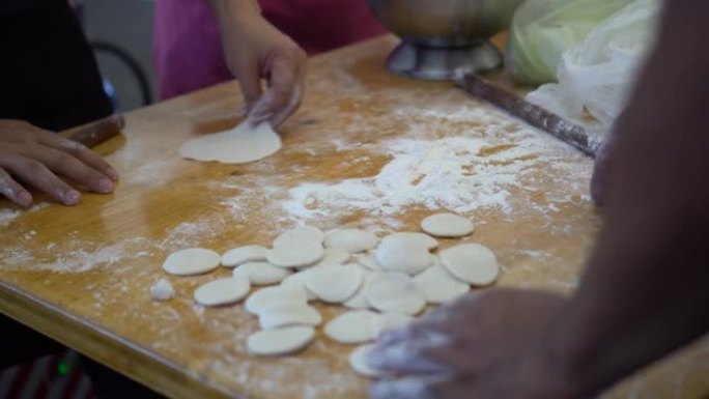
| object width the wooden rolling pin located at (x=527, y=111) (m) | 0.02 |
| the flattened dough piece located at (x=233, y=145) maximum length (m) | 0.12 |
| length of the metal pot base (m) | 0.16 |
